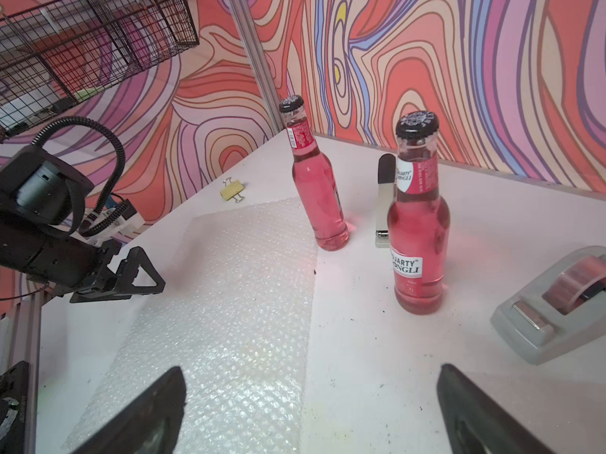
### How far forward along the gripper's axis does the white-labelled bottle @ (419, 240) sit relative to the gripper's fingertips? Reply in plain English.
140 mm or so.

### How far forward along the gripper's axis does the grey tape dispenser sit relative to the gripper's fingertips? Reply in plain English.
126 mm or so.

### left or right of the jaws: the white-labelled bottle
Reply in plain English.
That's right.

### State whether the grey tape dispenser appears left or right of the gripper. Reply in plain English.
Right.

